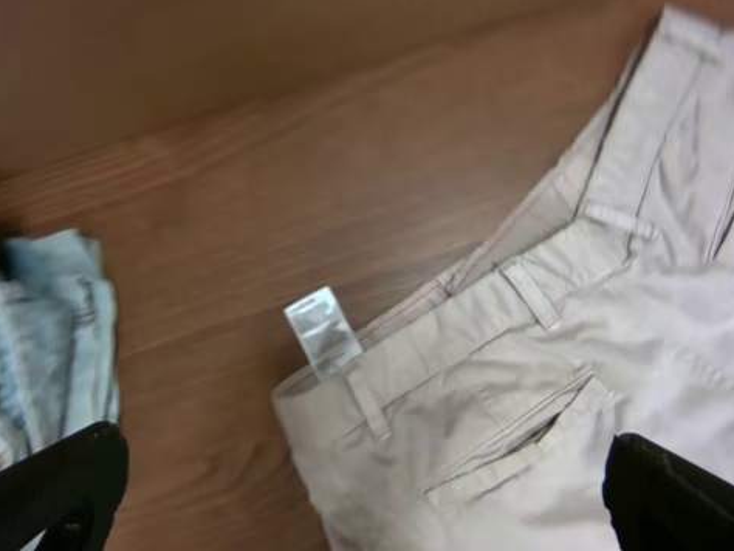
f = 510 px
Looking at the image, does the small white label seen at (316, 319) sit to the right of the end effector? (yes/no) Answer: No
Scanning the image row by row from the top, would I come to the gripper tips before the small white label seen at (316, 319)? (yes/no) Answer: No
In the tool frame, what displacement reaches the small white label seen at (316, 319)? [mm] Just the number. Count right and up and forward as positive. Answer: [-39, -120, 245]
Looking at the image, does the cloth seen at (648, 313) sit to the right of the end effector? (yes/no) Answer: Yes
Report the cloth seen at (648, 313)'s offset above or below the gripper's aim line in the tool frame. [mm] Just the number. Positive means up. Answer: -109
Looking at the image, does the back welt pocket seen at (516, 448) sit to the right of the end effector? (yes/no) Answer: Yes
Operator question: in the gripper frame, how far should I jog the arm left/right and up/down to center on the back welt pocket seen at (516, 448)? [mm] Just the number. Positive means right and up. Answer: [100, -184]
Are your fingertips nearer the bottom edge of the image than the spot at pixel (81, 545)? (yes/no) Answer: No
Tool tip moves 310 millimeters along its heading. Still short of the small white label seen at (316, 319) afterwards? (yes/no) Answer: No
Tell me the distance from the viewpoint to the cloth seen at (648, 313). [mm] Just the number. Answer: 353
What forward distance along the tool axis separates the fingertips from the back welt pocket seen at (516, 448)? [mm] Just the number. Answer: 183
